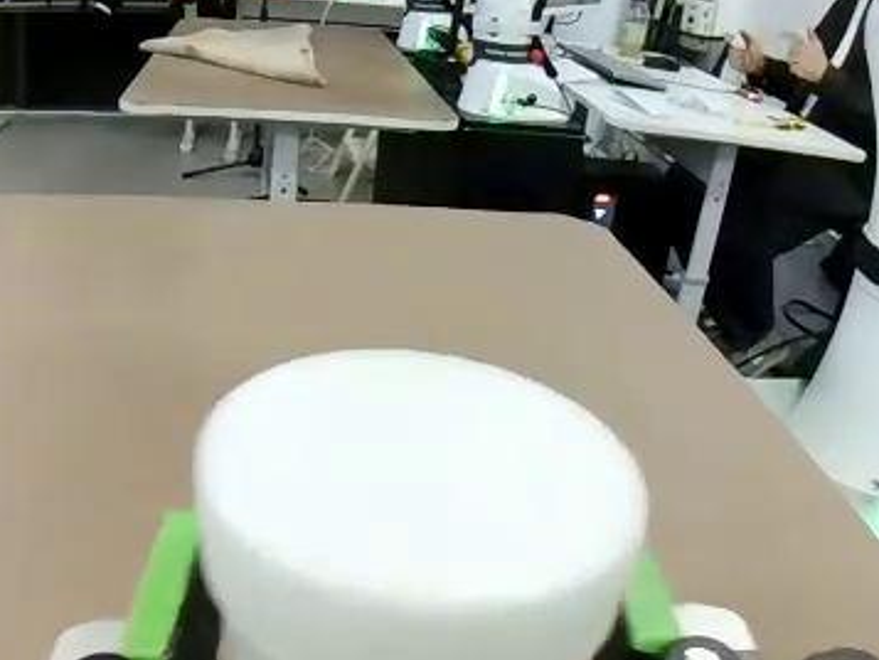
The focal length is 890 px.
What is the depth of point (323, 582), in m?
0.085
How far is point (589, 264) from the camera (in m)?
0.637
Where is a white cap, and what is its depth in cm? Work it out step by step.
Pixel: (422, 520)
Edges: (199, 499), (636, 556)
Apparent size = √((636 - 199)² + (556 - 499)²) = 441 px
True size ≈ 4.9 cm
Distance = focal length · true size / apparent size = 890 · 4.9 / 441 = 9.9 cm
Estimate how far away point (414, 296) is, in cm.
56.2
